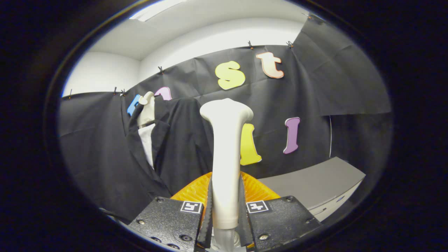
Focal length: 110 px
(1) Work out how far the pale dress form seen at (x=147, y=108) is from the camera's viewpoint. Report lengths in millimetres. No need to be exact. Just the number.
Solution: 347
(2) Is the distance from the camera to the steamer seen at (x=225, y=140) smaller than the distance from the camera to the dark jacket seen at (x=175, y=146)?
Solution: yes
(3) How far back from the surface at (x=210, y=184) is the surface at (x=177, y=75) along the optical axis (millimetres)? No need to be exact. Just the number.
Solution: 659
